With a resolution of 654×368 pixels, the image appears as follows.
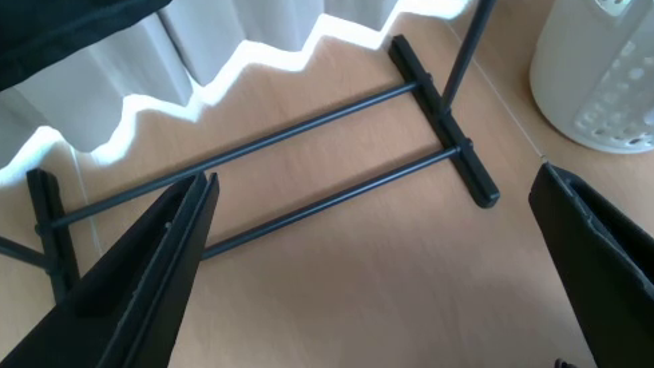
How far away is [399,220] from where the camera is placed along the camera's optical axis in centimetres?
80.6

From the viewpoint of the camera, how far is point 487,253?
77.4 cm

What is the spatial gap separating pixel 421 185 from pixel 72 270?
2.122ft

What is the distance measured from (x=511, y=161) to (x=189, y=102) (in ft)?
2.147

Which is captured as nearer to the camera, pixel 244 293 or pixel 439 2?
pixel 244 293

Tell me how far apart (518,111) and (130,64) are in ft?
2.425

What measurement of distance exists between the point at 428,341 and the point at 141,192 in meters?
0.584

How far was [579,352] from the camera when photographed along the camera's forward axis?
0.698m

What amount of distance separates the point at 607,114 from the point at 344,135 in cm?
46.5

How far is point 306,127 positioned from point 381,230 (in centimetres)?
25.2

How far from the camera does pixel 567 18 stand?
0.699 m

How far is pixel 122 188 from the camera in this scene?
0.853 metres

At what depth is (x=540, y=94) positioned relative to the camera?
859 mm

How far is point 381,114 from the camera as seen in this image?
0.898 metres

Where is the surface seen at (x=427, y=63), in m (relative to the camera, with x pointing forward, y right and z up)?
(0.949, 0.215, 0.259)

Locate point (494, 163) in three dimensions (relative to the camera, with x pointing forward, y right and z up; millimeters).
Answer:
(847, 324, 40)

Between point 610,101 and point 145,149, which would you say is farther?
point 145,149

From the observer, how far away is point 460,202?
2.674 feet

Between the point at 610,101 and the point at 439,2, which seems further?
the point at 439,2

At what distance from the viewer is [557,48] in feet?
2.476

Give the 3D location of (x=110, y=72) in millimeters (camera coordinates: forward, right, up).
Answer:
(795, -382, 196)
